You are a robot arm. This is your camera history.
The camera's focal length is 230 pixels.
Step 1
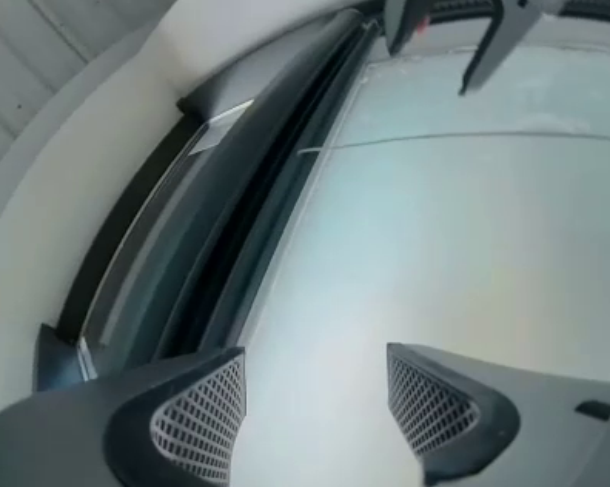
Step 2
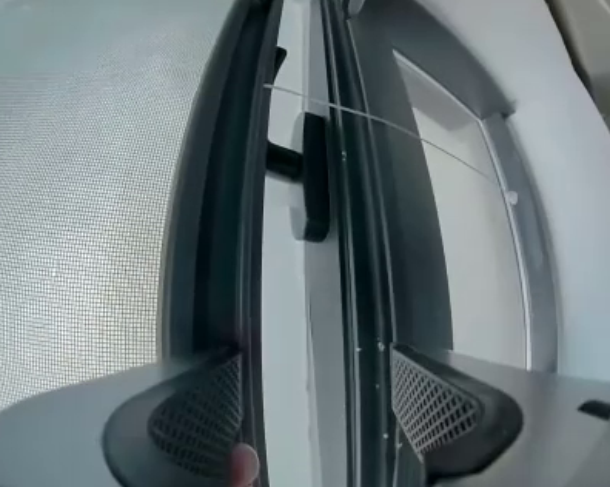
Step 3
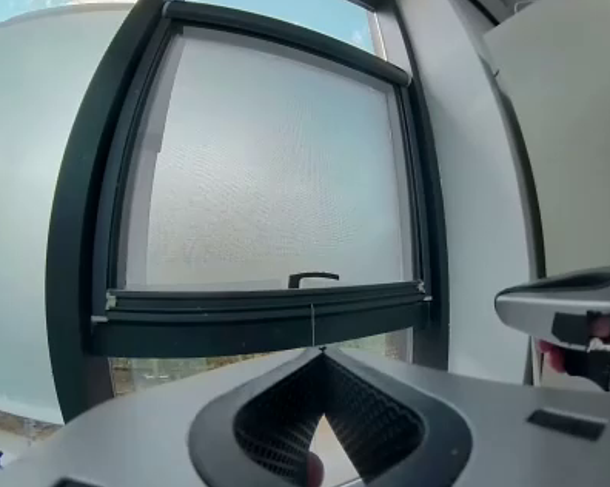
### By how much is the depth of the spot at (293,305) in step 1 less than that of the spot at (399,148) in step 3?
53.5 cm

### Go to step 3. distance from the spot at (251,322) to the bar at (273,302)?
6.2 cm

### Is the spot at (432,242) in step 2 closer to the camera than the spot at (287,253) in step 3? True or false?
True

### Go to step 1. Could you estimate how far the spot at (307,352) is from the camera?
17.6 cm

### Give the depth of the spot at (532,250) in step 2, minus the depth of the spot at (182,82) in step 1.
-22.9 cm

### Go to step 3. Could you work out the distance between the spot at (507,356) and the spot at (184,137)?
98.0 cm

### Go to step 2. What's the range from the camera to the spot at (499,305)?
43.8 cm

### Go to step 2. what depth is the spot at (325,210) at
17.4 cm

